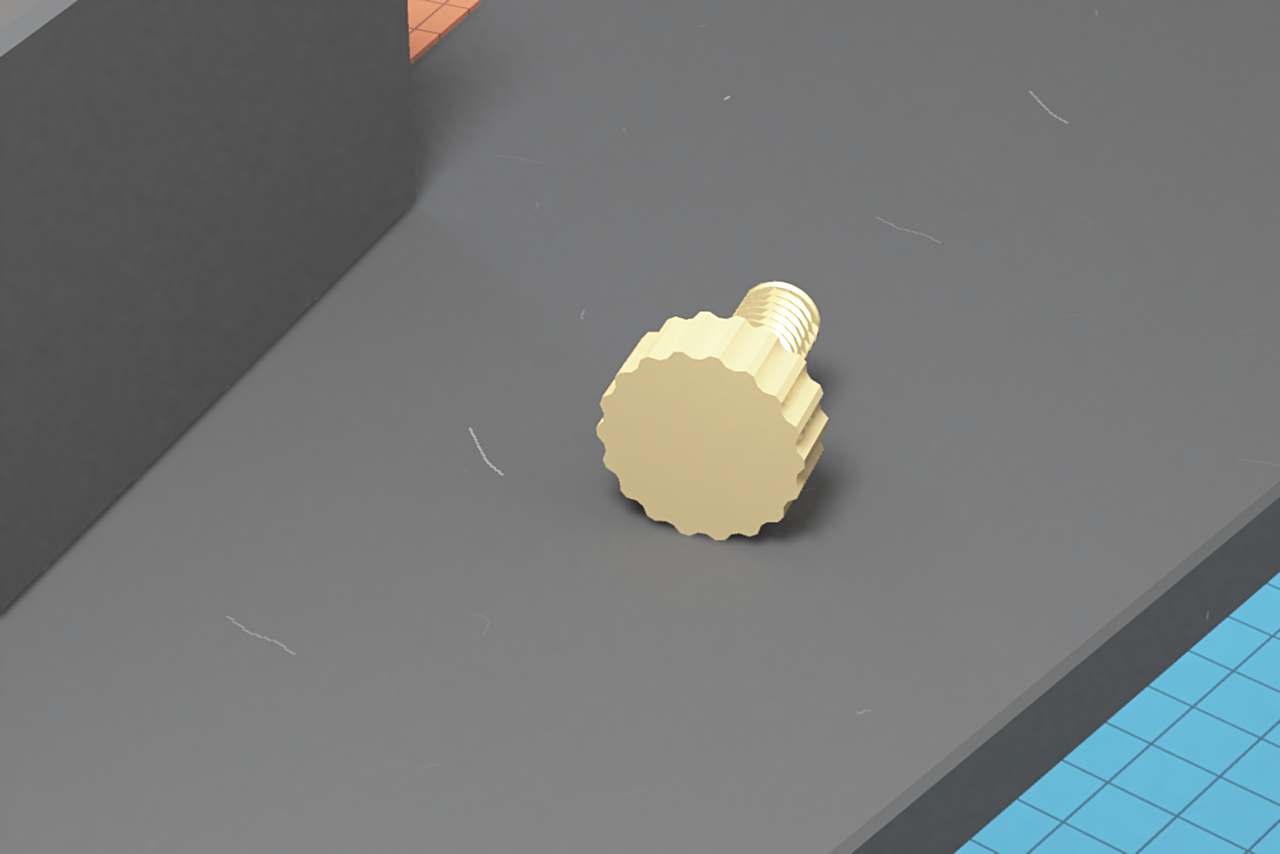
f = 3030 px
* **viewer distance to the bolt at (719, 415) (centimeters):** 65.6
* **point (354, 761) depth (centimeters):** 60.9
* **range to point (1197, 453) (centimeters):** 70.5
